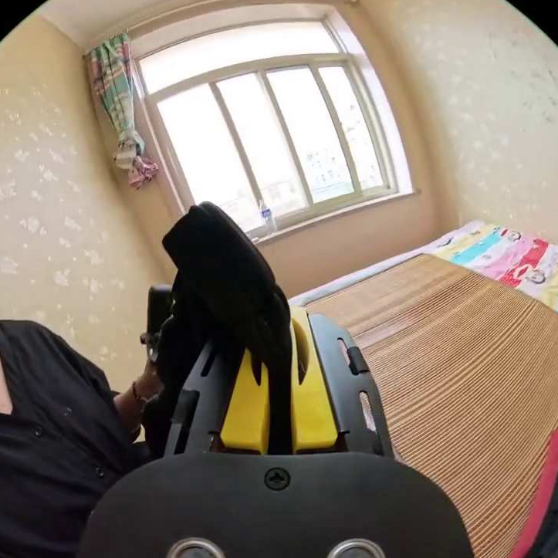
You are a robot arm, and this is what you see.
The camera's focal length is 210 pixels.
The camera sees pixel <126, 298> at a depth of 0.90 metres.
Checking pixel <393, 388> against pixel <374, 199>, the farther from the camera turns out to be pixel <374, 199>.
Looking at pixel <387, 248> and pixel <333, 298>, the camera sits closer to pixel <333, 298>.
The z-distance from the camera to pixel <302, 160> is 1.60 metres.
